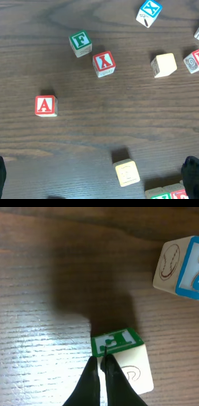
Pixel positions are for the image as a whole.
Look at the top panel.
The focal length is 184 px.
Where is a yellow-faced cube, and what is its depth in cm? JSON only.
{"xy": [126, 173], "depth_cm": 27.1}
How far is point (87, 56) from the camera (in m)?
0.339
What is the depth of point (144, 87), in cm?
32.8
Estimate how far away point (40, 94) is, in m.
0.324
